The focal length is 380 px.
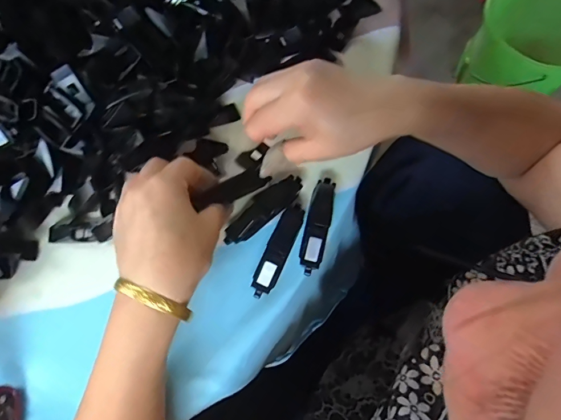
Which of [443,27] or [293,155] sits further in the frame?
[443,27]

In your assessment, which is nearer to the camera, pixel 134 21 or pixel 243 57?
pixel 134 21

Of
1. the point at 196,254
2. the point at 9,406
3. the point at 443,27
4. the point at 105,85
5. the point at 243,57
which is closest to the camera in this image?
the point at 196,254

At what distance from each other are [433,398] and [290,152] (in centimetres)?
20.9

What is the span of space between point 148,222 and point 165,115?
12.9 centimetres

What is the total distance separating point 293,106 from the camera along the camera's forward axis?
26.0 centimetres

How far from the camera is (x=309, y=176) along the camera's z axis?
332 millimetres

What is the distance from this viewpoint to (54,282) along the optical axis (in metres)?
0.303

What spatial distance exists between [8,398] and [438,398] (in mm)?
313

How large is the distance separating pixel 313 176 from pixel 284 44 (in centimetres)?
13.5

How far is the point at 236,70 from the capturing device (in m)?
0.351

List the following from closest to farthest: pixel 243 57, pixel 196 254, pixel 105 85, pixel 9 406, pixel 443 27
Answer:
1. pixel 196 254
2. pixel 9 406
3. pixel 105 85
4. pixel 243 57
5. pixel 443 27

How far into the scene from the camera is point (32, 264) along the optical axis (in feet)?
1.012

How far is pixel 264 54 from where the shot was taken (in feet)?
1.174

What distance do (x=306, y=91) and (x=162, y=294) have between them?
0.163 meters

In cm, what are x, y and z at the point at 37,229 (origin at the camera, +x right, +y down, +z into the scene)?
(-20.9, 1.6, 31.7)

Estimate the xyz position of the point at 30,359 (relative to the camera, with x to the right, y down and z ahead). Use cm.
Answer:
(-19.4, 11.6, 28.4)

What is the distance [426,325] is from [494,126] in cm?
21.1

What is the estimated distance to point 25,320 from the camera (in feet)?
0.967

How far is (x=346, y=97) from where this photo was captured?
26.9 centimetres

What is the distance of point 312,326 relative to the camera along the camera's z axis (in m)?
0.474

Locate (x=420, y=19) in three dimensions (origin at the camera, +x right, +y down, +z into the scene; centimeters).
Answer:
(48.2, -66.1, 132.9)

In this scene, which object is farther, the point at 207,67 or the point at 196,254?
the point at 207,67
